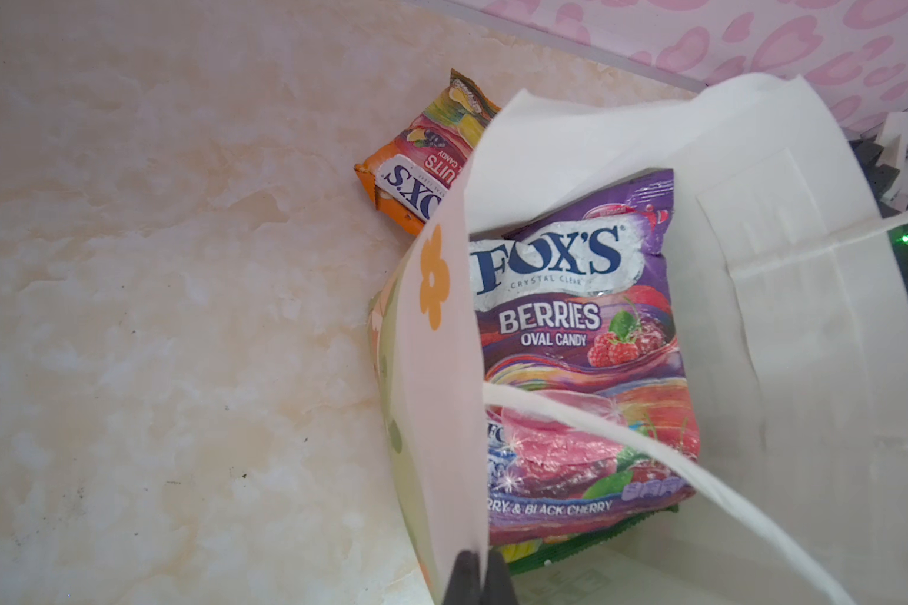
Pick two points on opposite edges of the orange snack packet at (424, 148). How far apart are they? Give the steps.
Actual span ≈ 13.9 cm
Endpoints: (379, 209), (474, 83)
Apparent span = sqrt((474 - 379)^2 + (209 - 83)^2) = 158 px
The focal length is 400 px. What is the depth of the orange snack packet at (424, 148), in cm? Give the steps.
Depth = focal length * actual span / apparent span = 400 * 13.9 / 158 = 35.2 cm
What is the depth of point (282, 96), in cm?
32.8
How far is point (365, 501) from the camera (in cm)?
31.0
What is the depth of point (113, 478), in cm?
26.2
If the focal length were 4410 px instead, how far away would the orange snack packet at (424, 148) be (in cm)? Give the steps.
Depth = focal length * actual span / apparent span = 4410 * 13.9 / 158 = 388.0 cm
